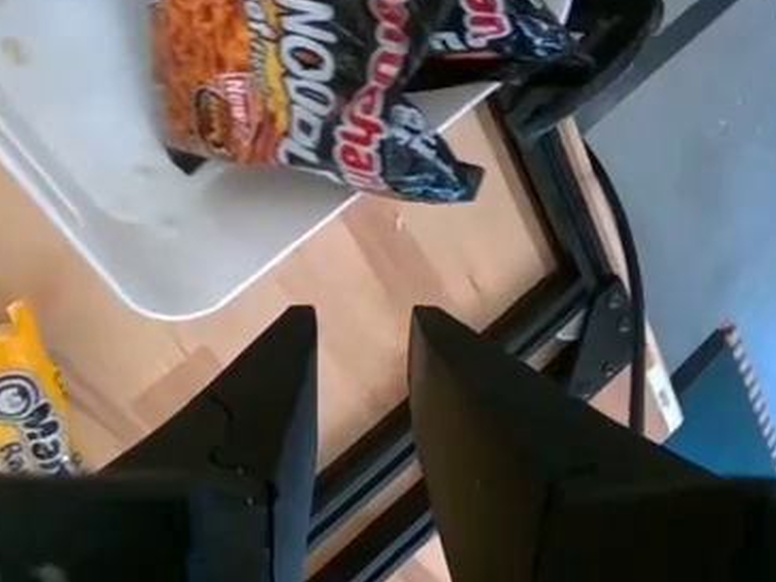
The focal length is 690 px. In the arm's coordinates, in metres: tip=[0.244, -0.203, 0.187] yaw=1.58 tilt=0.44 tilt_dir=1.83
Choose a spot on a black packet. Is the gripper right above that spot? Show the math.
Black packet: pixel (314, 5)
Spot straight below the gripper: (128, 156)
Gap right in the image ≈ 0.037 m
Gap up in the image ≈ 0.055 m
Image right, in the arm's axes = (cos(yaw), sin(yaw)) = (cos(1.58), sin(1.58)) = (-0.009, 1.000)
Image up, in the arm's axes = (-sin(yaw), cos(yaw)) = (-1.000, -0.009)
Move = gap right · image right + gap up · image up = 0.037 · (-0.009, 1.000) + 0.055 · (-1.000, -0.009) = (-0.055, 0.037) m
Target = tip + move = (0.244, -0.203) + (-0.055, 0.037) = (0.189, -0.166) m
Distance to move = √((-0.055)² + 0.037²) = 0.066 m
Lined up (within 0.02 m)? 0.066 ≥ 0.02, so no
